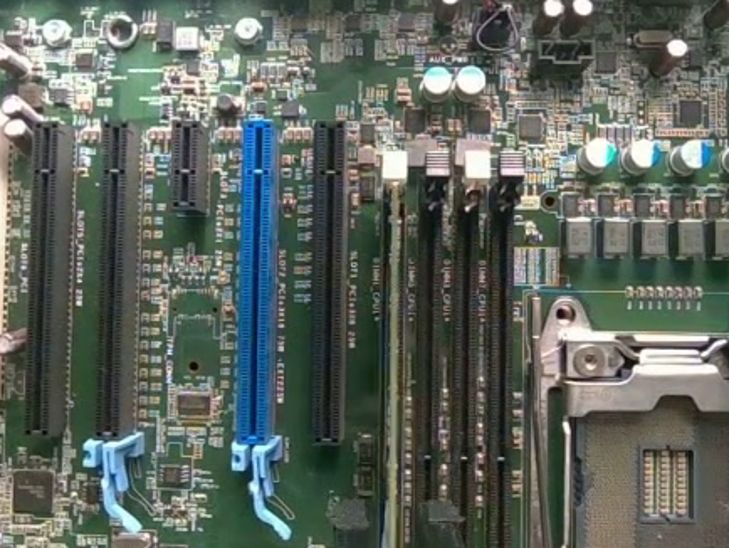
Camera-to-motherboard seen at x=197, y=345 range, in inches? Answer in JSON.
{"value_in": 7.6}

Camera-to-pixel x=103, y=130 range, in inches? Answer in JSON.
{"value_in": 7.4}

Camera-to-pixel x=640, y=133 range, in inches? Answer in JSON.
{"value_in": 7.5}

Camera-to-pixel x=160, y=84 range, in inches? Answer in JSON.
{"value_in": 7.8}

